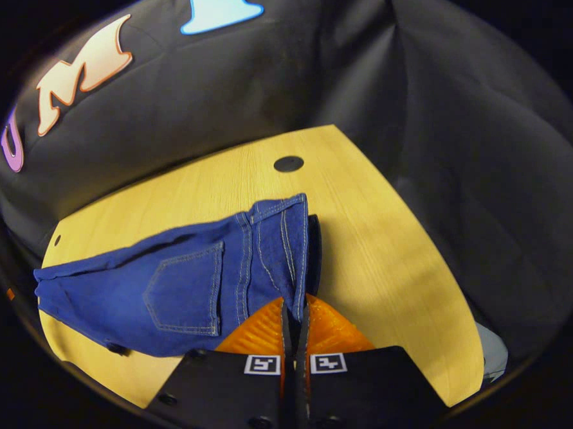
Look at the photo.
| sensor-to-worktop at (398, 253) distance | 0.208 meters |
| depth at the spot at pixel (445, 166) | 0.417 meters |
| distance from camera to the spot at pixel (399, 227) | 0.230 meters |
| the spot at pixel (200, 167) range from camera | 0.367 meters |
